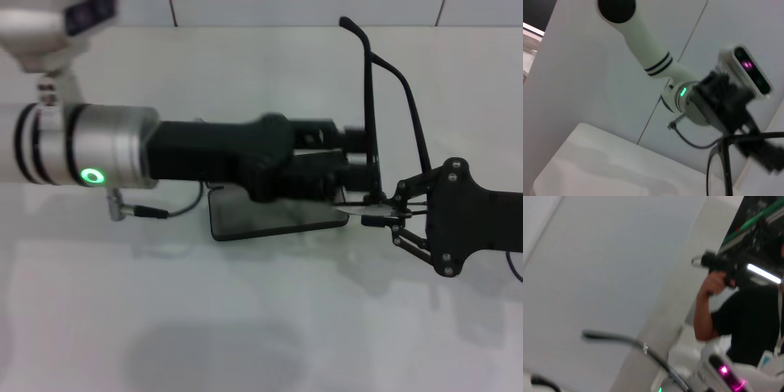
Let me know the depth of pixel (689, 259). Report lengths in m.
In camera coordinates, pixel (689, 259) has a depth of 1.454 metres.
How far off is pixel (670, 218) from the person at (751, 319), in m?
The real-world distance between the person at (751, 319) and pixel (670, 218) is approximately 0.433 metres.
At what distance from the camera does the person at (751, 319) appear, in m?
The image puts the person at (751, 319) at a depth of 0.850 metres.
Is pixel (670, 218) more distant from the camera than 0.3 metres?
Yes.
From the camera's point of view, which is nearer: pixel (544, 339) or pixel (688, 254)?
Between pixel (544, 339) and pixel (688, 254), the one that comes first in depth is pixel (544, 339).
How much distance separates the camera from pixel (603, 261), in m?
In camera coordinates, pixel (603, 261) has a depth of 0.712 metres.
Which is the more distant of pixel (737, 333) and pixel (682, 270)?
Of pixel (737, 333) and pixel (682, 270), the camera is farther from pixel (682, 270).
